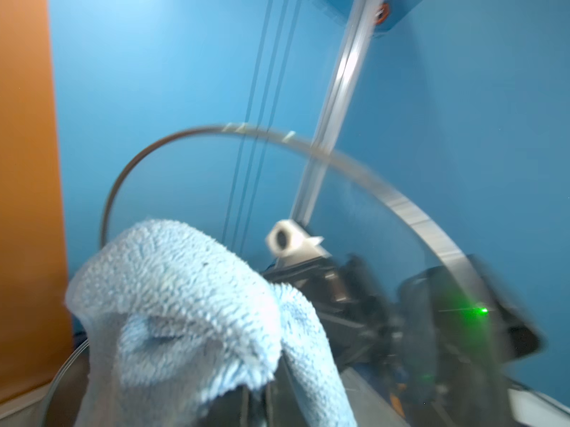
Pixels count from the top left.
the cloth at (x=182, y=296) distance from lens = 6.5 centimetres
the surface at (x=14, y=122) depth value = 25.4 centimetres
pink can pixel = no pink can in view
